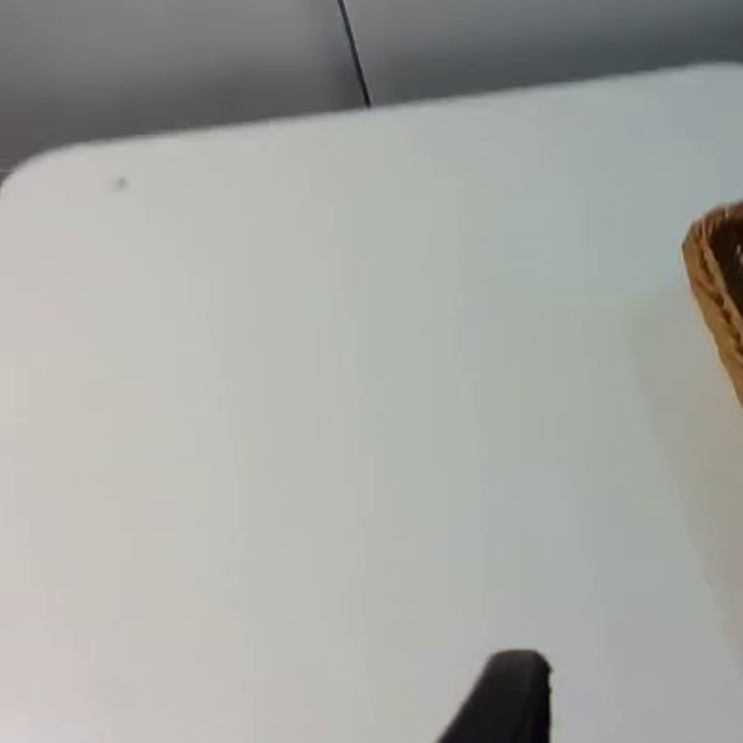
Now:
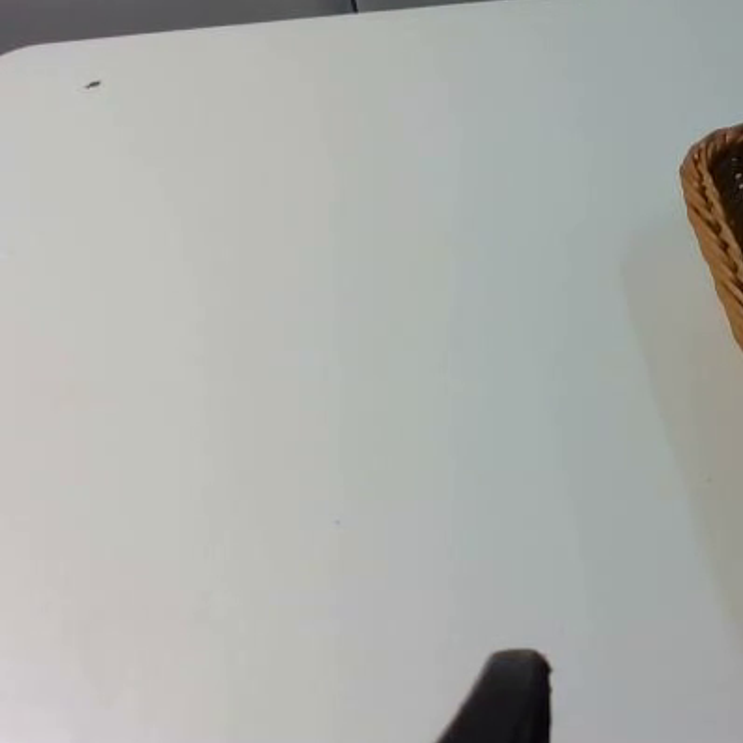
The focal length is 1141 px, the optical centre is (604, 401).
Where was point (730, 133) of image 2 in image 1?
[729, 210]
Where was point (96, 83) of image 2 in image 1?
[122, 180]
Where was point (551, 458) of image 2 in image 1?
[568, 523]
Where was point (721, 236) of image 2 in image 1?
[723, 306]
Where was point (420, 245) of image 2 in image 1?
[437, 323]
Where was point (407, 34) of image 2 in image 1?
[420, 125]
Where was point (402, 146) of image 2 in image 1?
[417, 231]
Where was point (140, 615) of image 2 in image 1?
[176, 687]
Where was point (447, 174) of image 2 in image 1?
[461, 255]
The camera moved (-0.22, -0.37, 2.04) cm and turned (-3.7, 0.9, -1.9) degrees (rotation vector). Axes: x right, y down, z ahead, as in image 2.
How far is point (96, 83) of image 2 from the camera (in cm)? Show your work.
Match in image 1: (122, 180)
Lens distortion: small
With the camera's turn undone = (122, 180) rotated by (3.7, -0.9, 1.9) degrees = (102, 84)
Shift in x = 102 - 96 = 6 px, too small to triangulate
Depth: about 72.4 cm
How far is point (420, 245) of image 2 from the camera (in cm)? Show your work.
Match in image 1: (437, 323)
Lens distortion: small
With the camera's turn undone = (437, 323) rotated by (3.7, -0.9, 1.9) degrees = (421, 242)
Shift in y = 242 - 245 = -3 px, too small to triangulate
Depth: about 60.8 cm
